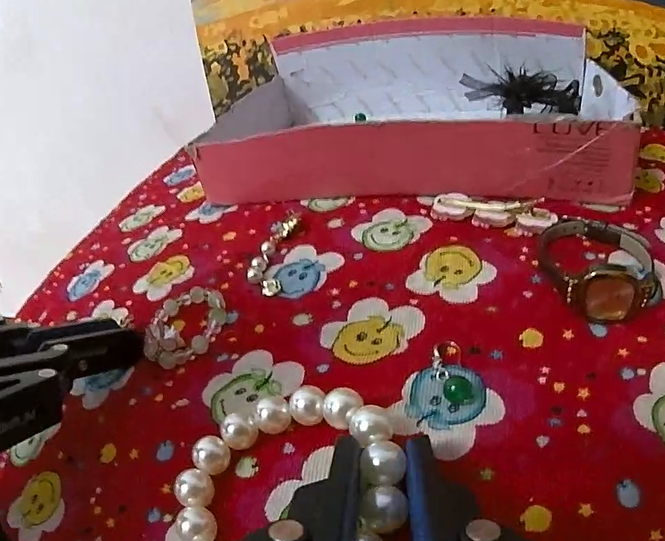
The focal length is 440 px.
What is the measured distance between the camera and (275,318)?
0.19 meters

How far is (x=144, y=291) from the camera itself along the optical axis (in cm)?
23.6

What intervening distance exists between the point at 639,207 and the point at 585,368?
0.13m

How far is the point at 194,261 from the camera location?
0.810ft

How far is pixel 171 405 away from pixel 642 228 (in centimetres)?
24.2

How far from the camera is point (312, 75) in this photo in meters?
0.38

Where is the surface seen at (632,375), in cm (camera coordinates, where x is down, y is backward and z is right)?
(3.4, -12.5, 10.7)

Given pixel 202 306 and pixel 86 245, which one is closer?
pixel 202 306

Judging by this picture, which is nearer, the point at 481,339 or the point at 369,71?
the point at 481,339

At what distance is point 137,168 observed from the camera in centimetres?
60.7

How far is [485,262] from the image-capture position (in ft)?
0.62

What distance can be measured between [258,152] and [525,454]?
217mm

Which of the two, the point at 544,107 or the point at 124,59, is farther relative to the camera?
the point at 124,59

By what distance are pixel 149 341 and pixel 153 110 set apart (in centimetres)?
45.5

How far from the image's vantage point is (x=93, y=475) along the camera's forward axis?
0.14 meters

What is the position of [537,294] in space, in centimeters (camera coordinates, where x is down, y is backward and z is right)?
(0.8, -16.7, 8.5)

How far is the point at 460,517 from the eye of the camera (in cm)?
7.1

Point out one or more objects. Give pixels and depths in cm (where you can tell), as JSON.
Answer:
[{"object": "green pendant", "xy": [452, 385], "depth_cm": 14.1}, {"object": "pinkish hair clip", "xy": [485, 205], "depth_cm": 21.1}, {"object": "watch", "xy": [602, 271], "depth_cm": 14.1}, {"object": "pearl bracelet", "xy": [265, 422]}]
